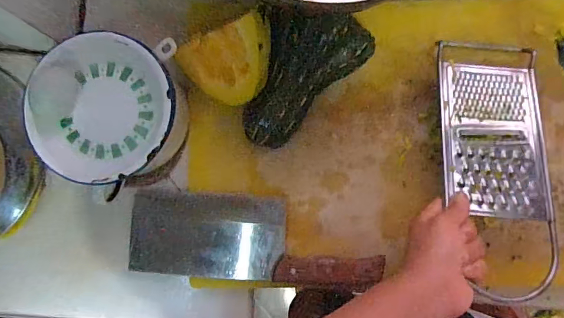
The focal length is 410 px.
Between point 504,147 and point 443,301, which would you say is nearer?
point 443,301

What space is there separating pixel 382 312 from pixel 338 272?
0.125 metres

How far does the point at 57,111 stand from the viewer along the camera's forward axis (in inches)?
16.92

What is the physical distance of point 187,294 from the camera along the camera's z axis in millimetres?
499

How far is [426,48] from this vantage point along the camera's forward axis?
1.648 ft

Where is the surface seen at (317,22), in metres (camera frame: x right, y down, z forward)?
(0.038, -0.144, 0.440)

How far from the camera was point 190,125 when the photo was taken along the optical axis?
500mm

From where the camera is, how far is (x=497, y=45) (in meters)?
0.494

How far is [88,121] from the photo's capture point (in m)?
0.438

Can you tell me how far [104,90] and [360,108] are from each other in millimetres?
287

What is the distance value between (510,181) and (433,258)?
0.456 ft

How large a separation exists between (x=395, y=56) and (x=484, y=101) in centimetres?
11.5

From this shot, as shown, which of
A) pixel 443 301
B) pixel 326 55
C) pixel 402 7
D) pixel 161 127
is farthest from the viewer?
pixel 402 7

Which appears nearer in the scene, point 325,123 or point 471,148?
point 471,148

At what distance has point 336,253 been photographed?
0.475 meters

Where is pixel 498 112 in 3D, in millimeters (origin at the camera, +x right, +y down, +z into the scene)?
(240, -51, 454)

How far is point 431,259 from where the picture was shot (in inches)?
14.27

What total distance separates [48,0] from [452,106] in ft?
1.538

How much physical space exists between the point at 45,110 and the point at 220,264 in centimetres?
25.2

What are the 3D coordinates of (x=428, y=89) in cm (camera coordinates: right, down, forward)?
(17.7, -8.4, 49.8)

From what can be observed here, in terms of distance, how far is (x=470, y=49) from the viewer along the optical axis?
0.495 m

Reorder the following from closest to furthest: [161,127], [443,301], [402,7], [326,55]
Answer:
[443,301], [161,127], [326,55], [402,7]

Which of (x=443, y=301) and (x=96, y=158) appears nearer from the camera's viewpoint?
(x=443, y=301)
